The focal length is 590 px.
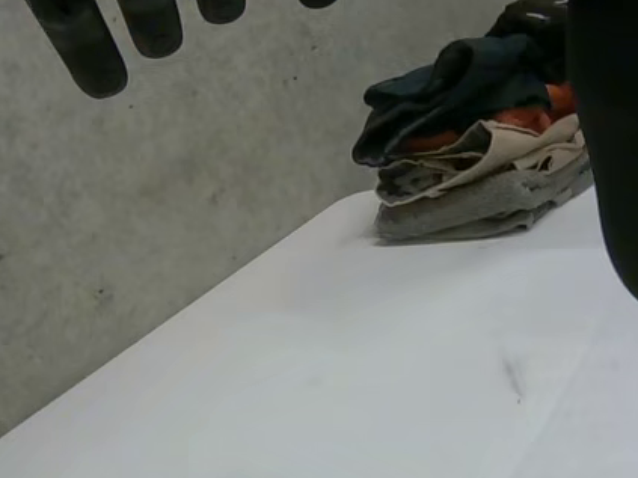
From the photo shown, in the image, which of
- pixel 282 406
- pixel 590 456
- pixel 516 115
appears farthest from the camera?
pixel 516 115

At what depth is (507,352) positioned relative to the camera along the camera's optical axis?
40.3cm

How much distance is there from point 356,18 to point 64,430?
80.9 centimetres

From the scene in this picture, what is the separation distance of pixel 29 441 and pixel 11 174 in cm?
28.3

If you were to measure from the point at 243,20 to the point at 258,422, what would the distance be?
637mm

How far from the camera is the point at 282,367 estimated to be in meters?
0.513

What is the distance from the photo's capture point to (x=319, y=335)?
54.2 cm

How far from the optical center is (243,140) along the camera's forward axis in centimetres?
86.8

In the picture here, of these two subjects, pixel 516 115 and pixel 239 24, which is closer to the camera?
pixel 516 115

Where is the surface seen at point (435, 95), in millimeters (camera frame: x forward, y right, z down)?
(607, 120, -148)

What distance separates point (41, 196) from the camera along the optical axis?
67.4cm

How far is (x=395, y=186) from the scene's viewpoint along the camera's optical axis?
2.092 ft

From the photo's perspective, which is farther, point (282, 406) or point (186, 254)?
point (186, 254)

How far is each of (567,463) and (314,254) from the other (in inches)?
19.80

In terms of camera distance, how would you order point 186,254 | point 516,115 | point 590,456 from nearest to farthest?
point 590,456, point 516,115, point 186,254

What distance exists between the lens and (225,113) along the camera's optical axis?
850 mm

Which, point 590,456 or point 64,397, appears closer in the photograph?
point 590,456

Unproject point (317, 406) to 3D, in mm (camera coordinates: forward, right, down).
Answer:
(434, -1, 122)

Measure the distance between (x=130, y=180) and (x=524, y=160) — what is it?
0.472 m

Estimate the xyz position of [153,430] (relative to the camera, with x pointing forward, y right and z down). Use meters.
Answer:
(0.503, -0.139, 0.161)

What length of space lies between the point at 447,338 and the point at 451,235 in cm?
18.8

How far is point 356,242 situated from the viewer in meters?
0.740

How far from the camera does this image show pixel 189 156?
0.806 meters
